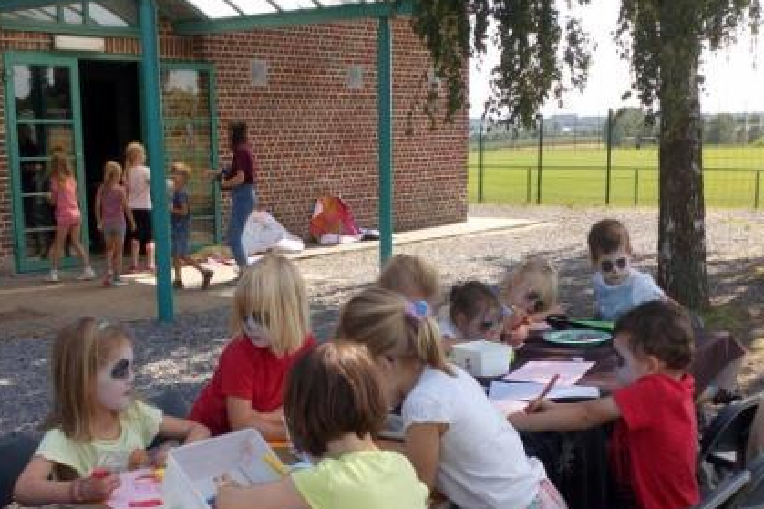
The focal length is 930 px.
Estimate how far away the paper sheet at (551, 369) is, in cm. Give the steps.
Edges: (504, 376), (587, 373)
Actual span: about 34.3 cm
Apparent span = sqrt((587 - 504)^2 + (376 - 373)^2) = 83 px
Distance = focal length * actual span / apparent span = 930 * 34.3 / 83 = 384.3 cm
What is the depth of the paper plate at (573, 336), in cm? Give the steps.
Edges: (542, 337), (611, 337)
Actual span: about 33.2 cm
Apparent span = 611 - 542 = 69 px
Distance = focal length * actual span / apparent span = 930 * 33.2 / 69 = 447.5 cm
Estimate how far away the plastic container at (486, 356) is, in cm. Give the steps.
Edges: (449, 354), (512, 362)
Actual span: about 26.2 cm
Apparent span = sqrt((512 - 449)^2 + (362 - 354)^2) = 64 px
Distance = focal length * actual span / apparent span = 930 * 26.2 / 64 = 380.7 cm
